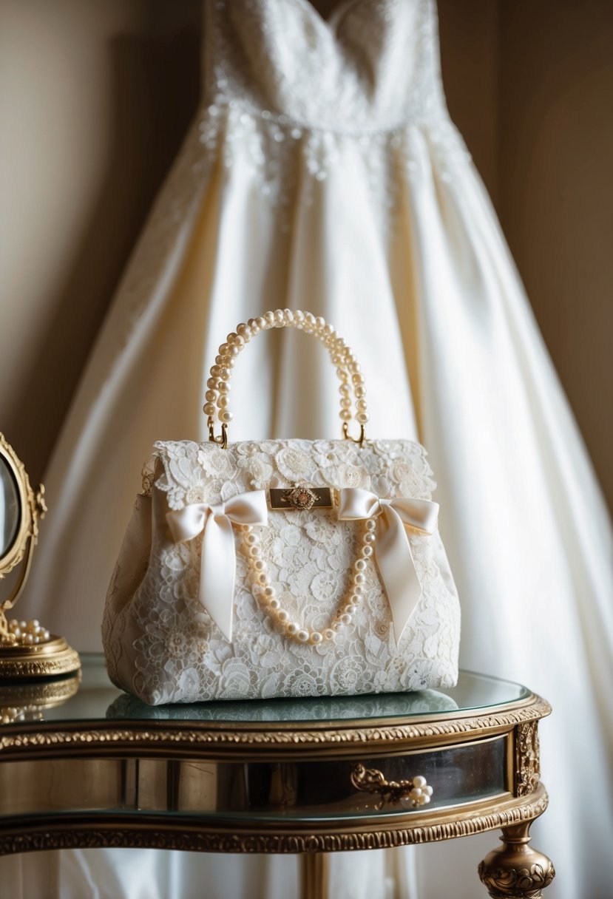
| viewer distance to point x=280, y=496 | 98 centimetres. |
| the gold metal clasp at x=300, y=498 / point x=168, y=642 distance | 14 centimetres. |
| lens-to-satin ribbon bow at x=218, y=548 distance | 94 centimetres. |
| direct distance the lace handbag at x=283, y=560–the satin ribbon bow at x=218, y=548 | 5 centimetres. |
